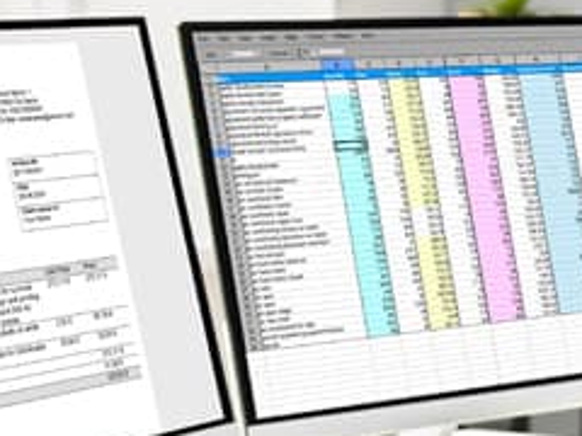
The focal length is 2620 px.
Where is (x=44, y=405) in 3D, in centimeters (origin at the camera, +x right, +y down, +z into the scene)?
(-19, 15, 202)

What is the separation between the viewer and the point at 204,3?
12.9ft

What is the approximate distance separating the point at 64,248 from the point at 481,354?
1.70 feet

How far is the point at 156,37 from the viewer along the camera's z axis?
156 inches

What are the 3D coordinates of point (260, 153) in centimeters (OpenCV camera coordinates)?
(-3, -6, 231)

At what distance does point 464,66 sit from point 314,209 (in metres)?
0.23

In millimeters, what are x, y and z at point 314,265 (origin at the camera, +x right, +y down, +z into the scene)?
(20, 42, 2328)

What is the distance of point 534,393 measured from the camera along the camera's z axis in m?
2.47

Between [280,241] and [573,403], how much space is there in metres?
0.37

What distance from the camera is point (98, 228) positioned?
6.92 ft

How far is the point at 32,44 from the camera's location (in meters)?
2.09

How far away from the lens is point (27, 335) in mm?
2017

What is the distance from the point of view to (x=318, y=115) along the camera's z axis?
234 cm

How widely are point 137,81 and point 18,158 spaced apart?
0.18 metres

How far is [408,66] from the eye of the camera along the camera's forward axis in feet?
7.91

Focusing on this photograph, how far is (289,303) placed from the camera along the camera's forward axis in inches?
90.9

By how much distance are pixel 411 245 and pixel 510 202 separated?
128mm
